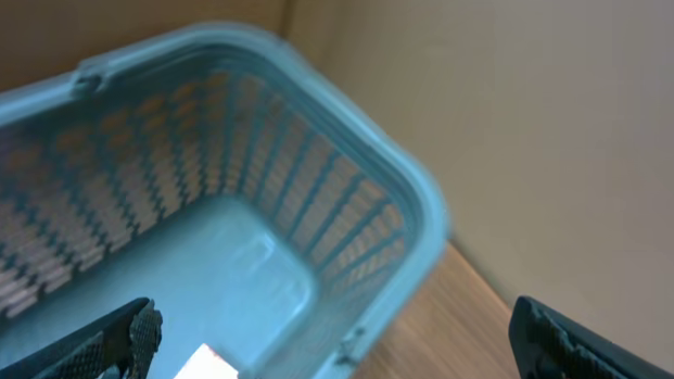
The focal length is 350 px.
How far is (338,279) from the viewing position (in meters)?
0.453

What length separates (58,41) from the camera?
0.333 m

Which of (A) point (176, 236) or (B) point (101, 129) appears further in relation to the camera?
(A) point (176, 236)

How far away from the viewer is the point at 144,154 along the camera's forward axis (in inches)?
14.40

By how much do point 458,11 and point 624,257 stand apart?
0.397 m

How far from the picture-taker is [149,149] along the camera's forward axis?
1.199ft

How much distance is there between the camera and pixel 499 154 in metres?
0.531

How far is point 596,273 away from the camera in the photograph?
0.501 meters

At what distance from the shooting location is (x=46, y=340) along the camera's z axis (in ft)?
1.239

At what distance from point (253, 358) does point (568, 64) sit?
1.699 feet

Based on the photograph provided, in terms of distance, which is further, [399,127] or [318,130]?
[399,127]

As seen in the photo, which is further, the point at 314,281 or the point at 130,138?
the point at 314,281

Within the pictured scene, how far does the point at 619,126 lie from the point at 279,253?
1.504 ft

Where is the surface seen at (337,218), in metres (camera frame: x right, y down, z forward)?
(0.000, 0.035, 0.415)

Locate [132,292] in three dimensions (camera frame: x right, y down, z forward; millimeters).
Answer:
(-252, 127, 428)

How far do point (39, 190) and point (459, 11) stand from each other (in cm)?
51.1

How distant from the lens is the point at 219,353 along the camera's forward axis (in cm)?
41.8

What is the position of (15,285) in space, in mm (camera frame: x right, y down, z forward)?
(-323, 96, 347)

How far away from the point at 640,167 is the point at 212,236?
54.9 cm

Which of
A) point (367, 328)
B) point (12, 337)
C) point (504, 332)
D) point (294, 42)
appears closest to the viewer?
point (367, 328)

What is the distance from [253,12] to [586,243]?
0.574 metres

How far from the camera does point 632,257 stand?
0.460 meters

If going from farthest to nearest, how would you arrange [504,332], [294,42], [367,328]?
[294,42] > [504,332] > [367,328]
